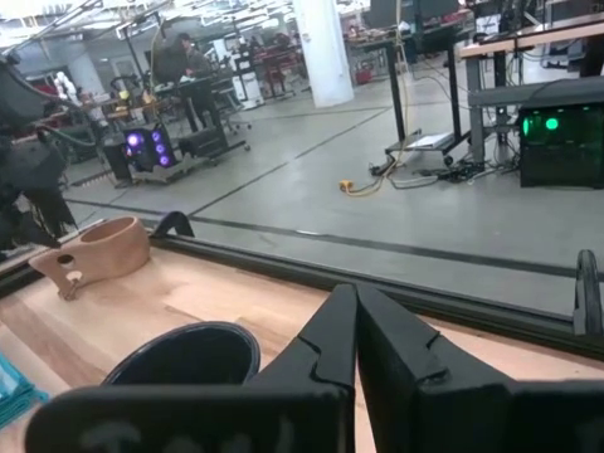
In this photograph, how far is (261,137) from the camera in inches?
214.08

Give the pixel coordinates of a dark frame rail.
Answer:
(413, 302)

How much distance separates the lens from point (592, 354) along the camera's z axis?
0.933ft

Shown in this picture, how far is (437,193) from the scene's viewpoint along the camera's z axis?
2.81 m

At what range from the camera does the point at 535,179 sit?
2.52 metres

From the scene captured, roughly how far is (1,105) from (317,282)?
14.79 inches

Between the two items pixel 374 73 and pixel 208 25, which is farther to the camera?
pixel 374 73

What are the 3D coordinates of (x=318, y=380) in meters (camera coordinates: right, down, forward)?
(0.002, 0.022, 0.058)

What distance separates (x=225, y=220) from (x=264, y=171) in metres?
1.12

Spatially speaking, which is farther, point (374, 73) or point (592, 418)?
point (374, 73)

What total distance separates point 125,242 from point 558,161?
2.58 meters

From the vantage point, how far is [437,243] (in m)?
2.20

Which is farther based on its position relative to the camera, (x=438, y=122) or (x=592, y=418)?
(x=438, y=122)

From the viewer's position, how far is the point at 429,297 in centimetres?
37.7

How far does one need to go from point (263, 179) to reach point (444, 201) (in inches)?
76.76

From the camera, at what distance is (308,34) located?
5.26m

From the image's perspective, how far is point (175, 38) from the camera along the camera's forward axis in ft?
16.01

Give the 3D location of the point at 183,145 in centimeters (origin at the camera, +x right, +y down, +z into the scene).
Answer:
(-141.1, -96.5, 487.5)
